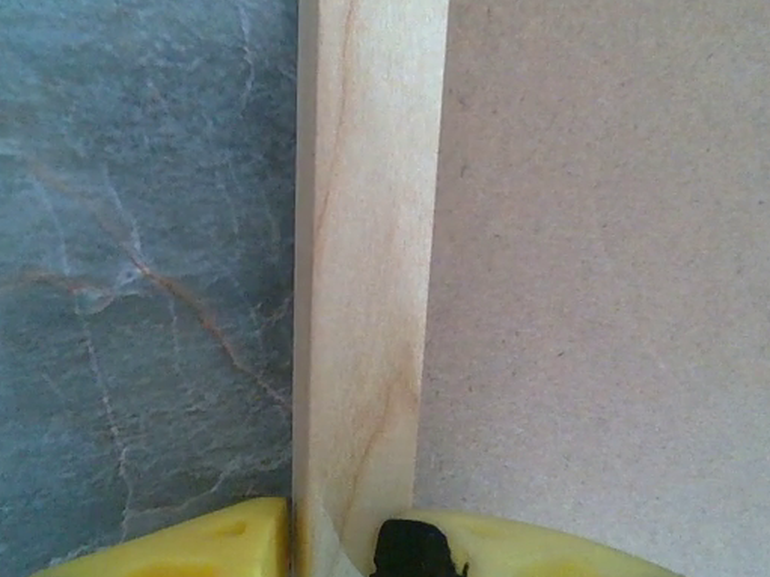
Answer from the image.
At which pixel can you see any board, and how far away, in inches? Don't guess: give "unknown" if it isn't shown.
[629, 246], 3.8 inches
